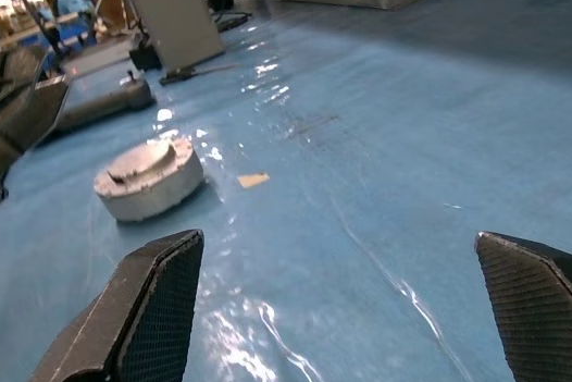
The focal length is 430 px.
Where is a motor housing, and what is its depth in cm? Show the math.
Location: (149, 177)
Opposite edges: (103, 204), (196, 154)
Apparent span = sqrt((196 - 103)^2 + (204 - 154)^2) = 106 px
Physical span: about 8.3 cm
Depth = focal length * physical span / apparent span = 430 * 8.3 / 106 = 33.7 cm
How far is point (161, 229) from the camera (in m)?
0.335
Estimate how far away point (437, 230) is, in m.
0.240
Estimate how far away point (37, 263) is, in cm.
35.6
